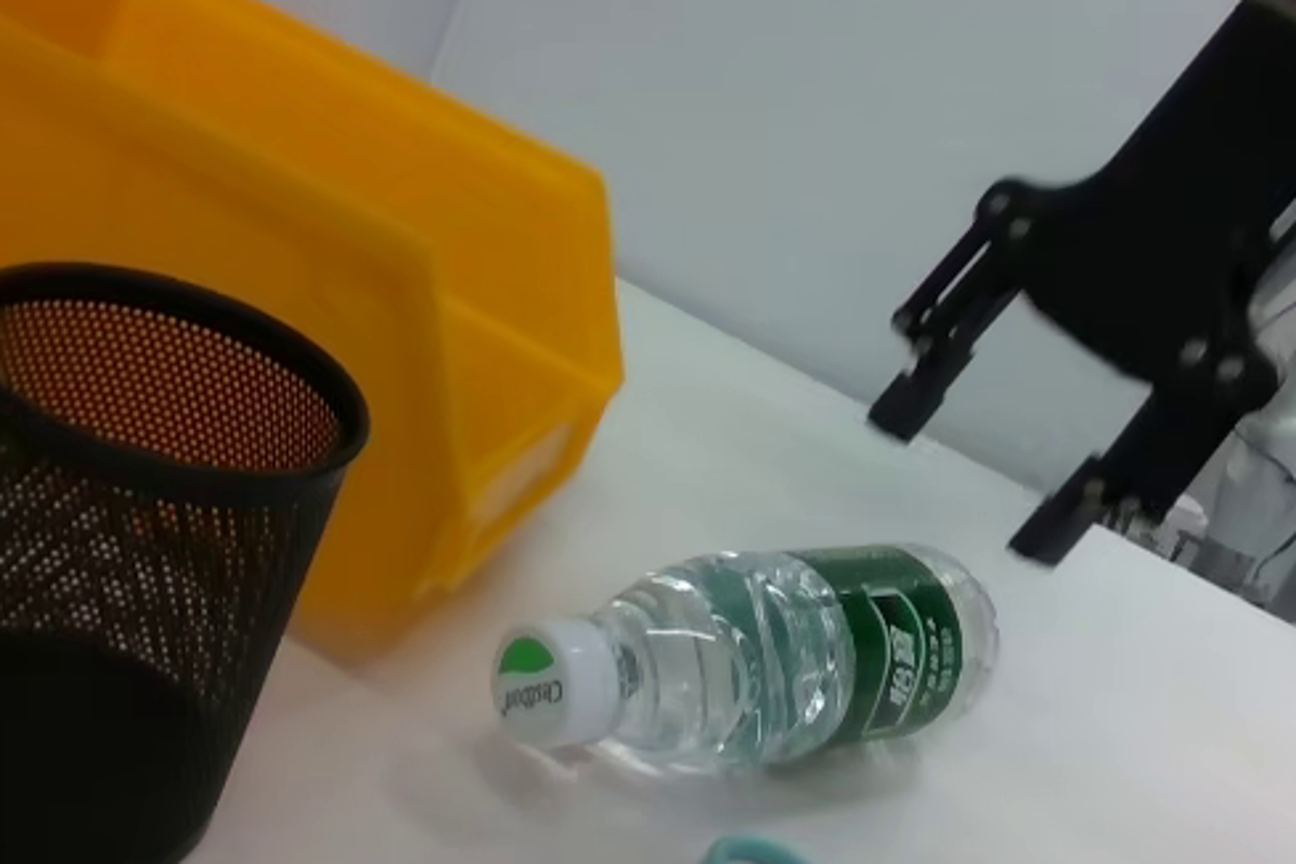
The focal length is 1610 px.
**Question:** What gripper opening do I need for the bottle cap? Use mm. Number only.
**Answer:** 32

**Question:** I want to know how far the bottle cap seen at column 555, row 669 is from the yellow bin seen at column 54, row 99. Use mm. Number only.
**Answer:** 194

